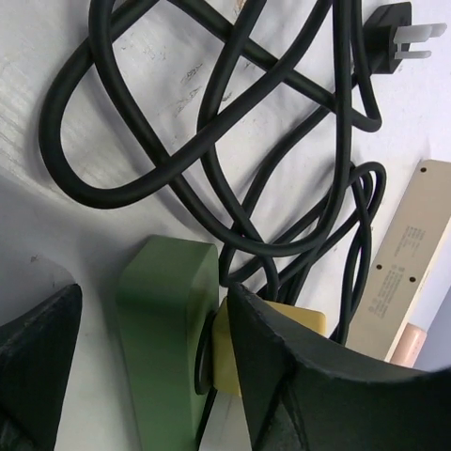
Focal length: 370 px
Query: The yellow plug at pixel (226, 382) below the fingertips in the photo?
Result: Yes.
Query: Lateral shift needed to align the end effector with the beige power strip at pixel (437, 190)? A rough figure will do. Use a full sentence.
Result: Seen from the wrist camera, the beige power strip at pixel (437, 190) is offset from the fingertips by 272 millimetres to the right.
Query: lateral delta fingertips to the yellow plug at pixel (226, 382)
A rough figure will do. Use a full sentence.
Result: The arm's lateral step to align the jaws with the yellow plug at pixel (226, 382) is 31 millimetres to the right.
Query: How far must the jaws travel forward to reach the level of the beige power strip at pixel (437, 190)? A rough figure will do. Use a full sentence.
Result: Only counting the approach direction, the beige power strip at pixel (437, 190) is forward of the fingertip plane by 187 millimetres.
